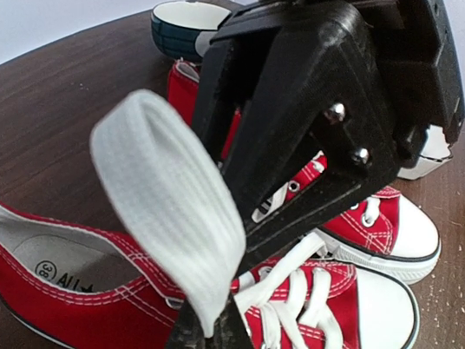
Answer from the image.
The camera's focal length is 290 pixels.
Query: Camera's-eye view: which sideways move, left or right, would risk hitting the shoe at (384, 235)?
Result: Right.
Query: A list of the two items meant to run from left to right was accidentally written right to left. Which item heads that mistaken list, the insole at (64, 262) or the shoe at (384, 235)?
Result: The shoe.
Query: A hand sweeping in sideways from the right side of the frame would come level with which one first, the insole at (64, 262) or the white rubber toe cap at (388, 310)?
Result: The white rubber toe cap.
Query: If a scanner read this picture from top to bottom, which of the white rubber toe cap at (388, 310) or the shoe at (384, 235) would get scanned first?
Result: The shoe.
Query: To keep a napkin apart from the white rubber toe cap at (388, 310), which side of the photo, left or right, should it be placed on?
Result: Left.
